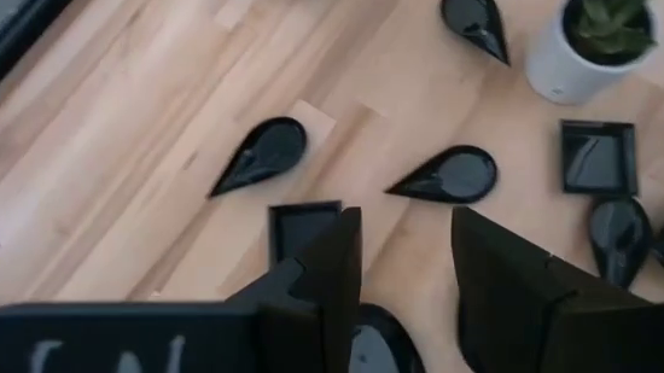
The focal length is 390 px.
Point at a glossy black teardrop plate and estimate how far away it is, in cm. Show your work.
Location: (455, 179)
Edge pixels: (408, 174), (498, 174)
Apparent size = 498 - 408 = 90 px
Actual size ~ 7.6 cm
Distance = focal length * actual size / apparent size = 390 * 7.6 / 90 = 32.9 cm
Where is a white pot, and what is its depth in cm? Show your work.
Location: (568, 79)
Edge pixels: (543, 32), (609, 85)
Apparent size = sqrt((609 - 543)**2 + (85 - 32)**2) = 85 px
Actual size ~ 6.3 cm
Distance = focal length * actual size / apparent size = 390 * 6.3 / 85 = 28.9 cm
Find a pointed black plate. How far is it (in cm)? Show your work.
Location: (272, 149)
Edge pixels: (223, 172), (304, 131)
Apparent size = sqrt((304 - 223)**2 + (172 - 131)**2) = 91 px
Actual size ~ 7.6 cm
Distance = focal length * actual size / apparent size = 390 * 7.6 / 91 = 32.6 cm
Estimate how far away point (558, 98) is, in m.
0.334
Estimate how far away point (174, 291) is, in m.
0.328
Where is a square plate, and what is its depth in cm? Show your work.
Location: (596, 143)
Edge pixels: (561, 158), (634, 158)
Apparent size = 634 - 561 = 73 px
Actual size ~ 5.8 cm
Distance = focal length * actual size / apparent size = 390 * 5.8 / 73 = 31.0 cm
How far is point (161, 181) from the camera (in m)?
0.346
